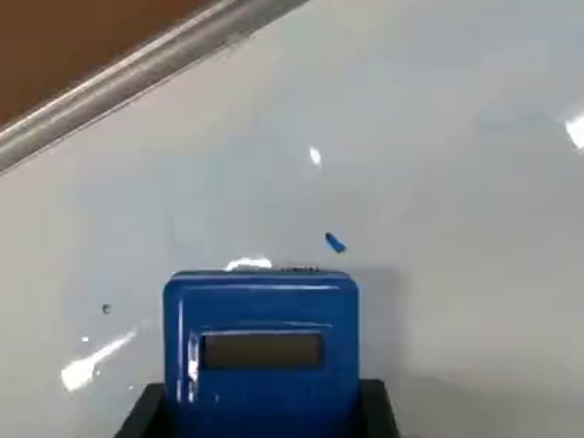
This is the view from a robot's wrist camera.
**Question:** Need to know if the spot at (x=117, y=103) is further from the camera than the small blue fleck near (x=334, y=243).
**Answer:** yes

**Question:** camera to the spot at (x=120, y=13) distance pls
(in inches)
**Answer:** approx. 8.7 in

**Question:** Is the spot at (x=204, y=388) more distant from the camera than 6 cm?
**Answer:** yes

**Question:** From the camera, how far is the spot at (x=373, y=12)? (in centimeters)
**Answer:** approx. 17.6 cm

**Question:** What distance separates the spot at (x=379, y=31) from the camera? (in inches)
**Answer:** approx. 6.9 in

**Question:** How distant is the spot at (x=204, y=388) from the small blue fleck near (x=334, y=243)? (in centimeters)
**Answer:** approx. 6.2 cm

